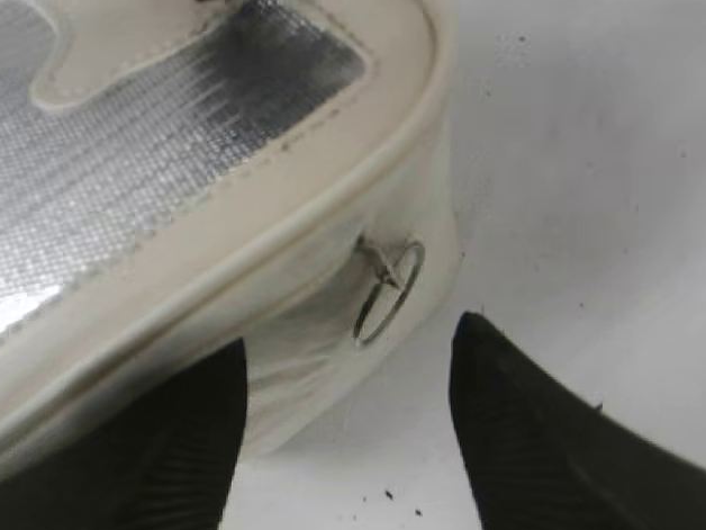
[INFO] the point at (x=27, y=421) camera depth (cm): 8.2
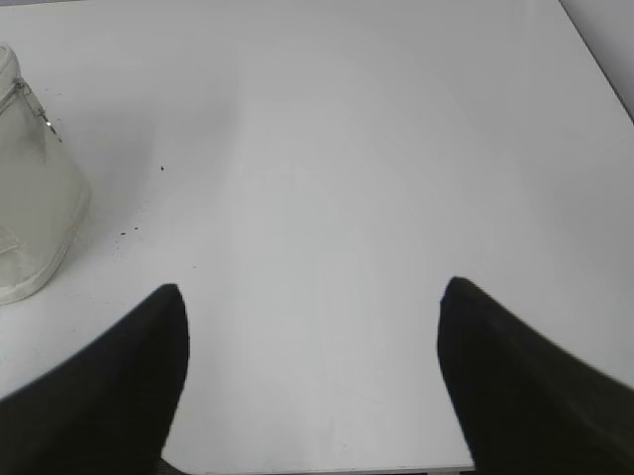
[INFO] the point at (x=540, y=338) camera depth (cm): 9.0
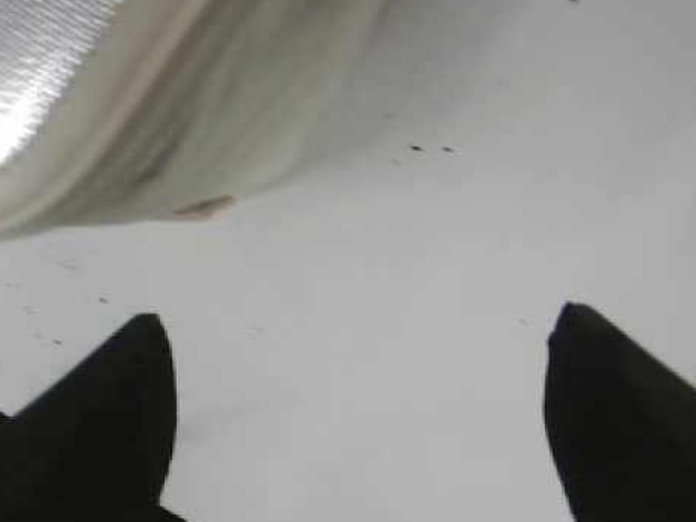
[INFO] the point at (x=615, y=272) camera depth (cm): 25.5
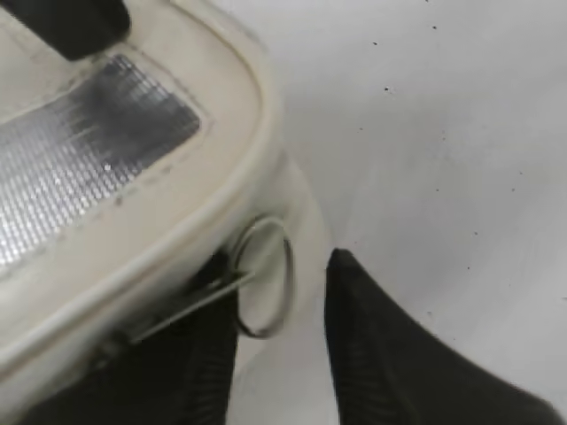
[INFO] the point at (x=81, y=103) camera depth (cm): 9.7
